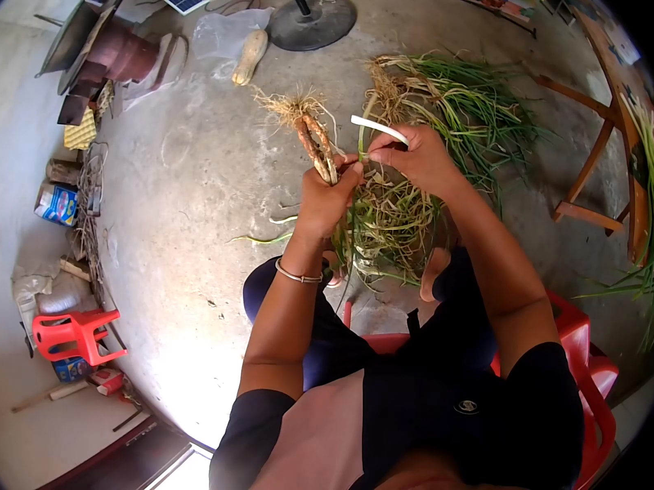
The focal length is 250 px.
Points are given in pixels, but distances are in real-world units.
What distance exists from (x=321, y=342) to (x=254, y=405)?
0.184 m

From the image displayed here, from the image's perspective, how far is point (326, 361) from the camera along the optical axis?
0.420 metres

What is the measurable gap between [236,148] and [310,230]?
30.58 inches

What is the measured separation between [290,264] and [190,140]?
97.9 cm

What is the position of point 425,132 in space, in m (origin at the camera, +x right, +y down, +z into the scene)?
(0.117, -0.128, 0.254)

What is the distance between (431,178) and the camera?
10.37 inches

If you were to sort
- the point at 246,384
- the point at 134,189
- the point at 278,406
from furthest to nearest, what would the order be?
the point at 134,189, the point at 246,384, the point at 278,406

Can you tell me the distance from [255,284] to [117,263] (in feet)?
4.537

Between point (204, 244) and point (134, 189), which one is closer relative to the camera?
point (204, 244)

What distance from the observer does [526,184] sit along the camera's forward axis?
0.664m

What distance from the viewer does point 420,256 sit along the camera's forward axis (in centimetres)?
77.6

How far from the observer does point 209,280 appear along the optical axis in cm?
97.9

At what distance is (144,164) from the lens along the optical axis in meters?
1.043

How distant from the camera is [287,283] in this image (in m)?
0.317

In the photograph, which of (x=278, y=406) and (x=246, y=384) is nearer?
(x=278, y=406)

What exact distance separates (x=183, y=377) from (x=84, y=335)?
727 mm

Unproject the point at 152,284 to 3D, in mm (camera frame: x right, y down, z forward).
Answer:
(-921, 212, 1091)

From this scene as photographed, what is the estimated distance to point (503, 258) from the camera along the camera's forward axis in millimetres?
242

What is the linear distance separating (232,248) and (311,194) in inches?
28.76

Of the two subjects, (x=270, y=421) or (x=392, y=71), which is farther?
(x=392, y=71)

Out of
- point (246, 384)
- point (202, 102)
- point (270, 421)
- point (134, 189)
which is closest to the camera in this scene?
point (270, 421)

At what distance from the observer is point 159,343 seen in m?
1.121

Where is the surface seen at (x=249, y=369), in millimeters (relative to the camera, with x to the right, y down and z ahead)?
(-107, 180, 317)
